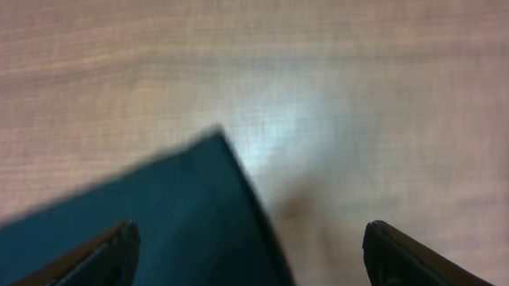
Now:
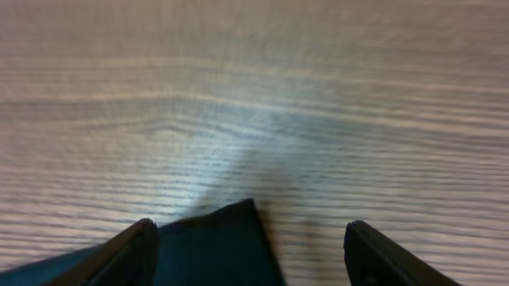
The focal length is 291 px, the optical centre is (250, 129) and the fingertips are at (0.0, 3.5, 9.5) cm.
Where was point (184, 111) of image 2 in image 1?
[160, 63]
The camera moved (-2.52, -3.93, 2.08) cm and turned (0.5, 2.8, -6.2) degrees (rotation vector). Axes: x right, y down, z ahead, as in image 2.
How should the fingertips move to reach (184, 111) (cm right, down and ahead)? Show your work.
Same point in image 1: (160, 63)
Lens distortion: small
Without the rotation = (160, 63) rotated by (-0.5, -2.8, 6.2) degrees = (152, 54)
Disparity in y = 54 - 111 = -57 px
Pixels from centre = 54 - 129 = -75 px
Depth = (focal length * move down - pixels from centre * move ahead) / disparity = (291 * (-3.93) - (-75) * 2.08) / (-57) = (-1143.63 - (-156)) / (-57) = -987.63 / (-57) = 17.3 cm
Right of the camera = (x - centre x) * depth / focal length = (184 - 250) * 17.3 / 291 = -3.9 cm
Down from the camera = (y - centre y) * depth / focal length = (111 - 129) * 17.3 / 291 = -1.1 cm
Offset = (right, down, depth) - fingertips = (-3.9, -1.1, 17.3) - (0.0, 3.5, 9.5) = (-3.9, -4.6, 7.8) cm
Would the fingertips close on that exact spot? no
